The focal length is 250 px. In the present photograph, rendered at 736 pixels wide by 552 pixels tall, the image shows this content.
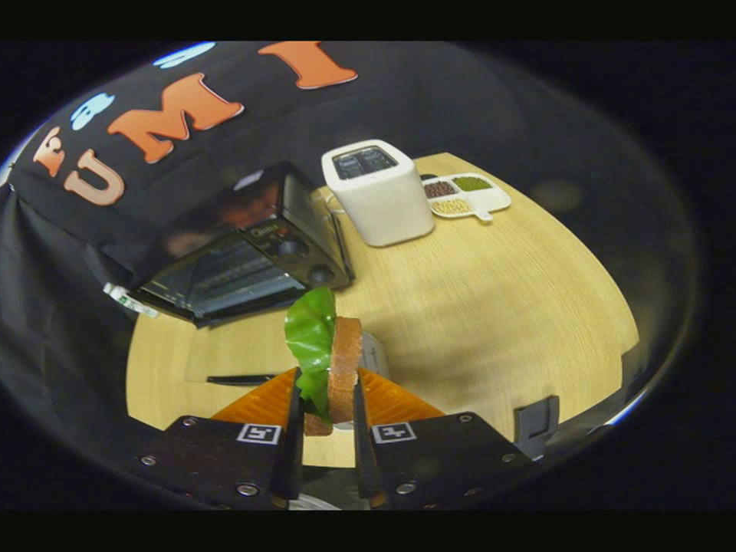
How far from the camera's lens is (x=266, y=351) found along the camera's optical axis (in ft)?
1.198

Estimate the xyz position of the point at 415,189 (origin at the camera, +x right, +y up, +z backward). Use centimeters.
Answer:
(6.8, 13.4, -32.2)

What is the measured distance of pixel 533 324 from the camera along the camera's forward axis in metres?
0.269

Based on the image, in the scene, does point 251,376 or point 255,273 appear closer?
point 251,376

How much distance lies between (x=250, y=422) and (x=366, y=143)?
47.0 cm

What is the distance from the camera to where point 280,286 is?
0.393 meters

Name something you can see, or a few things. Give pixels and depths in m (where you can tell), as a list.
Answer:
- brown bread slice [346,357]
- dark strip [241,379]: 0.328 m
- knob panel [301,250]: 0.275 m
- wooden table [490,307]: 0.303 m
- white pop-up toaster [379,192]: 0.318 m
- green lettuce leaf [310,334]

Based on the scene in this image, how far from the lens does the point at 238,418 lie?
72 millimetres

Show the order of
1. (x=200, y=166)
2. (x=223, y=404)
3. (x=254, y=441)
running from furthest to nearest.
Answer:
(x=200, y=166), (x=223, y=404), (x=254, y=441)

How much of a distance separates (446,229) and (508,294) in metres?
0.163

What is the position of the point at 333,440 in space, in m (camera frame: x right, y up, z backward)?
(-0.034, -0.245, -0.258)

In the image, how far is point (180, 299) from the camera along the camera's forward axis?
39.2 centimetres

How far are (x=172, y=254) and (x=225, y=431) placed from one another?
0.348m

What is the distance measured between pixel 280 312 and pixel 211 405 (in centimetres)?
24.5

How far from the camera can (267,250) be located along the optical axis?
0.273 m

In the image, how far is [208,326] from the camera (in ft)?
1.445

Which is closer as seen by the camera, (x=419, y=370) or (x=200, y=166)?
(x=419, y=370)

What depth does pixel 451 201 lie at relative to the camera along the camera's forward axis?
1.388 ft
